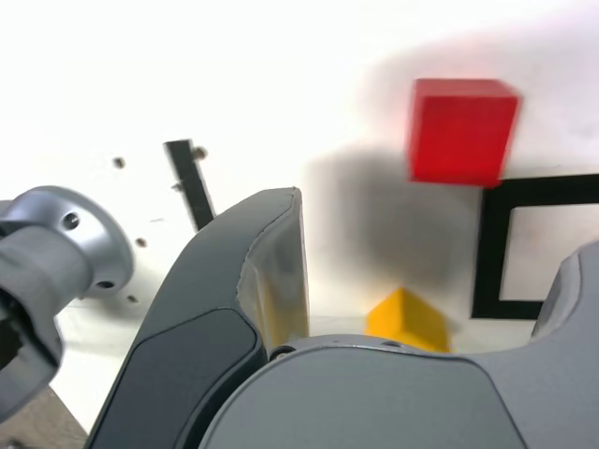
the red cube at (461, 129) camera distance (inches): 6
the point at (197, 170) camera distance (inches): 10
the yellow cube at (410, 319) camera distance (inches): 9
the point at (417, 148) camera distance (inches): 6
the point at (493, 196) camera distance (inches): 8
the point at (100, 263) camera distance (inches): 11
